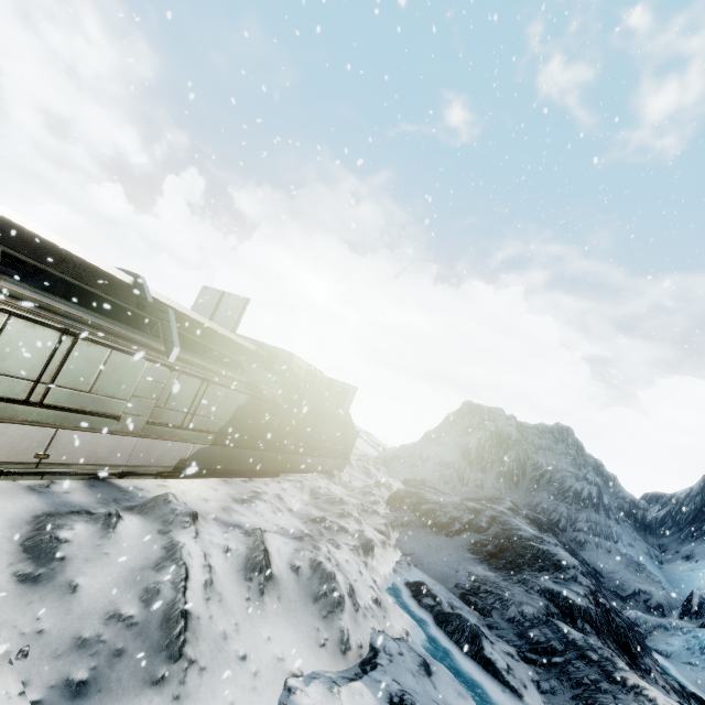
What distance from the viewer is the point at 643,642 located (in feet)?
50.6

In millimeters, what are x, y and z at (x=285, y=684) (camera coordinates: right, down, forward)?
(-1036, 5164, 5480)

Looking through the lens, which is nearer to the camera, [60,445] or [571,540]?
[60,445]

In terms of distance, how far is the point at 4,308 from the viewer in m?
5.70

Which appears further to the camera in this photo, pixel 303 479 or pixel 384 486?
pixel 384 486

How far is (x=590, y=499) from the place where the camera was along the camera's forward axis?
91.8ft

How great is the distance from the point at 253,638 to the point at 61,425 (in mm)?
5345

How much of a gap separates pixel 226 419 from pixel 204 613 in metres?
5.94

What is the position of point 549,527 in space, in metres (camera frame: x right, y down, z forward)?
(13.07, 11.61, 23.44)

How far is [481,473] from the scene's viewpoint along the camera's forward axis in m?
32.2

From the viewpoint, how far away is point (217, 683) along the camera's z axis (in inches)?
191

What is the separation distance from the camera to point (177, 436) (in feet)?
31.1

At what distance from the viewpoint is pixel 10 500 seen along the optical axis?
591 centimetres

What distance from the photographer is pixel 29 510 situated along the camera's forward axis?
5895 mm

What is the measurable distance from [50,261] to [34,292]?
1922mm

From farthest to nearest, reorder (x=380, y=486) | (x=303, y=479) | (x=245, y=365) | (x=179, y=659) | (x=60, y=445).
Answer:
(x=380, y=486), (x=303, y=479), (x=245, y=365), (x=60, y=445), (x=179, y=659)

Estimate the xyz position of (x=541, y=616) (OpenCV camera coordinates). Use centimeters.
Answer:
(585, 817, 1092)

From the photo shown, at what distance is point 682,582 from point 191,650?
3446 centimetres

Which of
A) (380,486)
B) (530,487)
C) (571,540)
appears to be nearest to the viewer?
(380,486)

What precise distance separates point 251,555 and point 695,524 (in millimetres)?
42166

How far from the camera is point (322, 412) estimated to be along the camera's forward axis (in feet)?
50.5

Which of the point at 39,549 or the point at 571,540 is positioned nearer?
the point at 39,549

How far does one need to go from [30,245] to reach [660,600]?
3348cm
